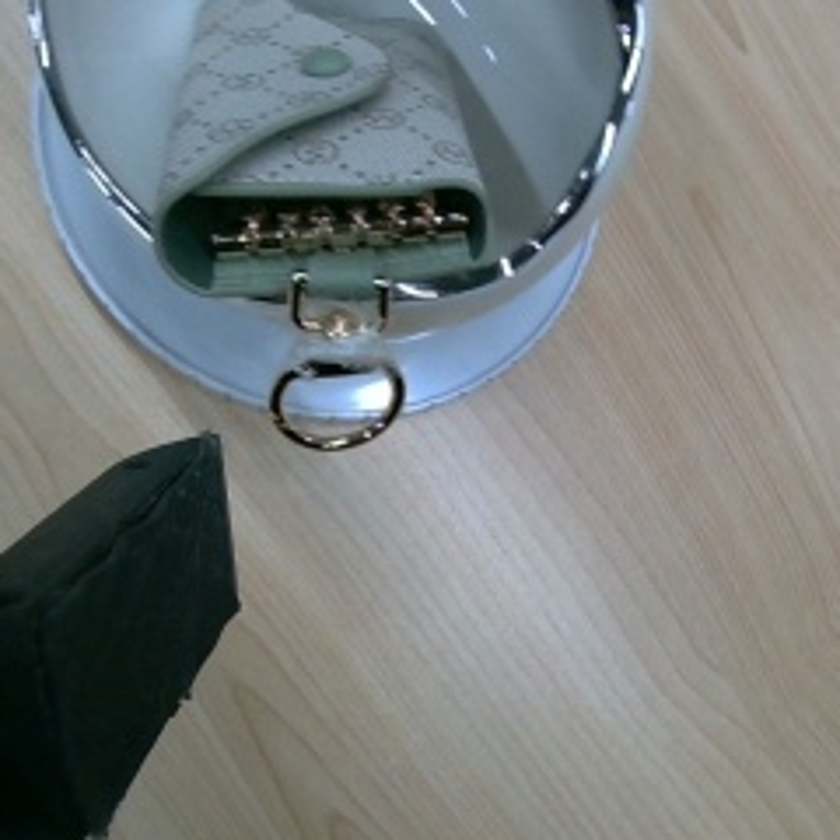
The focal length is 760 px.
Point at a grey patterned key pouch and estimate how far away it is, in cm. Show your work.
Position in the image: (323, 176)
Endpoints: (169, 148), (467, 148)
Apparent span = 467 - 169 = 298 px
Actual span: about 5.5 cm
Distance = focal length * actual span / apparent span = 760 * 5.5 / 298 = 14.0 cm
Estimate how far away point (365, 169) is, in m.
0.142
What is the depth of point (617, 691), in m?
0.257
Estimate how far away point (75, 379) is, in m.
0.214
